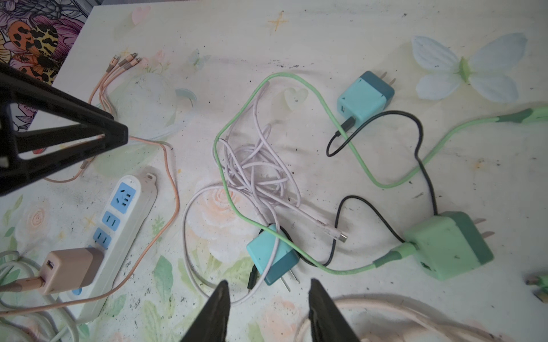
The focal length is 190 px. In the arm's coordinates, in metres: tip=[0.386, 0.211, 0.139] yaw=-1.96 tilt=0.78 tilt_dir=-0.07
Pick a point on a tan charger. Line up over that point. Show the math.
Tan charger: at (74, 266)
Spot straight below the gripper: (297, 263)
Error right in the image ≈ -0.256 m
Error up in the image ≈ -0.006 m
Image right, in the arm's axes = (cos(yaw), sin(yaw)) = (cos(-1.96), sin(-1.96)) = (-0.379, -0.925)
Image up, in the arm's axes = (-sin(yaw), cos(yaw)) = (0.925, -0.379)
Move = error right * image right + error up * image up = -0.256 * (-0.379, -0.925) + (-0.006) * (0.925, -0.379) = (0.091, 0.239) m
Target = tip + move = (0.386, 0.211) + (0.091, 0.239) = (0.477, 0.450) m
Distance to move = sqrt(0.091^2 + 0.239^2) = 0.256 m
Lined up before moving (within 0.02 m)? 0.256 >= 0.02, so no
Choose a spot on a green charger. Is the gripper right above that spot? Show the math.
Green charger: at (447, 246)
Spot straight below the gripper: (297, 263)
Error right in the image ≈ 0.124 m
Error up in the image ≈ 0.016 m
Image right, in the arm's axes = (cos(yaw), sin(yaw)) = (cos(-1.96), sin(-1.96)) = (-0.379, -0.925)
Image up, in the arm's axes = (-sin(yaw), cos(yaw)) = (0.925, -0.379)
Move = error right * image right + error up * image up = 0.124 * (-0.379, -0.925) + 0.016 * (0.925, -0.379) = (-0.032, -0.121) m
Target = tip + move = (0.386, 0.211) + (-0.032, -0.121) = (0.354, 0.090) m
Distance to move = sqrt((-0.032)^2 + (-0.121)^2) = 0.125 m
Lined up (within 0.02 m)? 0.125 >= 0.02, so no
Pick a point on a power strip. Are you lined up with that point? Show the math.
Power strip: at (128, 195)
Spot straight below the gripper: (297, 263)
Error right in the image ≈ -0.232 m
Error up in the image ≈ 0.077 m
Image right, in the arm's axes = (cos(yaw), sin(yaw)) = (cos(-1.96), sin(-1.96)) = (-0.379, -0.925)
Image up, in the arm's axes = (-sin(yaw), cos(yaw)) = (0.925, -0.379)
Move = error right * image right + error up * image up = -0.232 * (-0.379, -0.925) + 0.077 * (0.925, -0.379) = (0.159, 0.185) m
Target = tip + move = (0.386, 0.211) + (0.159, 0.185) = (0.545, 0.396) m
Distance to move = sqrt(0.159^2 + 0.185^2) = 0.244 m
Lined up (within 0.02 m)? 0.244 >= 0.02, so no
